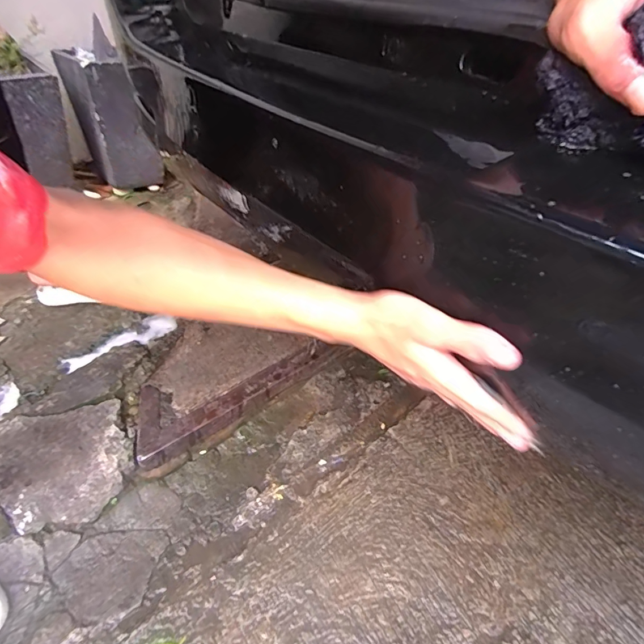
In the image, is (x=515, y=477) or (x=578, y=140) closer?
(x=578, y=140)

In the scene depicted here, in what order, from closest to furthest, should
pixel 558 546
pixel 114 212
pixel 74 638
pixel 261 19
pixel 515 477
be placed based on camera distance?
1. pixel 114 212
2. pixel 261 19
3. pixel 74 638
4. pixel 558 546
5. pixel 515 477

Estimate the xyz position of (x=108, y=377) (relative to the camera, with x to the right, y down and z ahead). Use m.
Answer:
(-0.518, 0.136, 0.945)

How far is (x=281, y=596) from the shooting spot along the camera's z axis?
2.391 ft

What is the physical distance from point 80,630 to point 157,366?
541 millimetres

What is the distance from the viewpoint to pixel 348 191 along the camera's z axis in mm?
430

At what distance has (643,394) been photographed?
315mm

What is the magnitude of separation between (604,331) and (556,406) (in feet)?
0.23

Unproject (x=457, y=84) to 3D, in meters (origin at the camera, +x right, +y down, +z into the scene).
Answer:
(0.110, -0.193, 0.348)

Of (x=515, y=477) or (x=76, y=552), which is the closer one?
(x=76, y=552)

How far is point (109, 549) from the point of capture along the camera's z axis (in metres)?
0.75

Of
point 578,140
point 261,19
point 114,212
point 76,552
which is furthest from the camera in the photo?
point 76,552

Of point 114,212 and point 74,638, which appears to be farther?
point 74,638

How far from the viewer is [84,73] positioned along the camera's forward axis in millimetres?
1355

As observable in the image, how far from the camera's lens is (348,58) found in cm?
42.0

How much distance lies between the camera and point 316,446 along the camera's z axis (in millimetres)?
949

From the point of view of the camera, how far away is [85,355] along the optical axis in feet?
3.33

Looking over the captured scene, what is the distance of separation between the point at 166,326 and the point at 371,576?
2.590 feet

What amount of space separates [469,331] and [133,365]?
0.90 meters

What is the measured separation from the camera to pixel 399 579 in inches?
29.95

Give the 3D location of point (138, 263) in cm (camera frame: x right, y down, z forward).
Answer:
(-13.3, -4.1, 28.9)

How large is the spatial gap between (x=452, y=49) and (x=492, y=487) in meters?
0.88

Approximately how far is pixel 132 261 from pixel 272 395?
74.1cm
